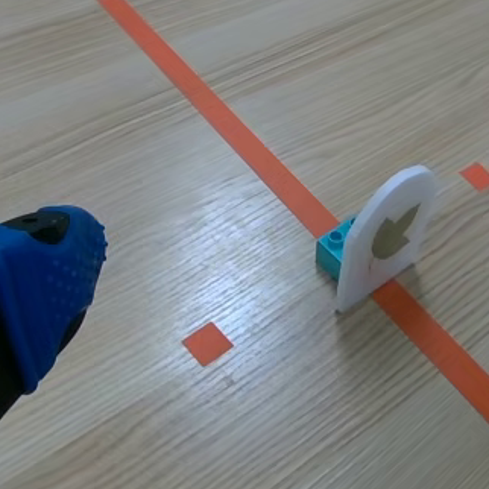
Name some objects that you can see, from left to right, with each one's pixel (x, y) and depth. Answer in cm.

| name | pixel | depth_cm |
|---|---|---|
| teal toy block | [330, 246] | 33.6 |
| white arrow sign | [386, 237] | 30.7 |

